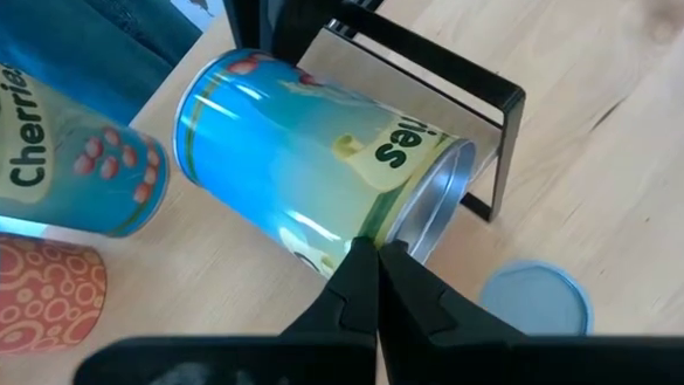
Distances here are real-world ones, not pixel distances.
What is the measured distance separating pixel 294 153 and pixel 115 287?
0.503 feet

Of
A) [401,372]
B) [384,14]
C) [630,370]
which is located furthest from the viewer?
[384,14]

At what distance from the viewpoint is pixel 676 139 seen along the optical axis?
26.5cm

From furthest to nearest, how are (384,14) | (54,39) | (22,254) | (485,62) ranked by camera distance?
1. (54,39)
2. (384,14)
3. (485,62)
4. (22,254)

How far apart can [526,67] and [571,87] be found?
0.124ft

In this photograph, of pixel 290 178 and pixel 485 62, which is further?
pixel 485 62

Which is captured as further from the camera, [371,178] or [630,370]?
[371,178]

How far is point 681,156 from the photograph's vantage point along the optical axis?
0.261 m

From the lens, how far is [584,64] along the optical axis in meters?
0.300

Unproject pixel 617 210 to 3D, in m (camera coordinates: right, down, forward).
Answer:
(0.191, 0.012, 0.264)

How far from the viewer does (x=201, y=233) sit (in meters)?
0.195

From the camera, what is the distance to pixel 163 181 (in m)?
0.202

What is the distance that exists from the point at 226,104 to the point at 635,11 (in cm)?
33.5

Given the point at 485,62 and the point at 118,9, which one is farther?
the point at 118,9

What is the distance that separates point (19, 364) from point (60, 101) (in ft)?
0.531

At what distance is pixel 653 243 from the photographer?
0.826ft

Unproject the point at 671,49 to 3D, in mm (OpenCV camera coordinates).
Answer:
(241, -104, 282)

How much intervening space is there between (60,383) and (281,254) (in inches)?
5.74

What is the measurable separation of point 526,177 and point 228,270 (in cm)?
22.9

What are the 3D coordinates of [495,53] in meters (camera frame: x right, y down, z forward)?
(0.131, -0.119, 0.329)

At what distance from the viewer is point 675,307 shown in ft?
0.783

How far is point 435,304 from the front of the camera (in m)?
0.068

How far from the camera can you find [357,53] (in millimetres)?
186
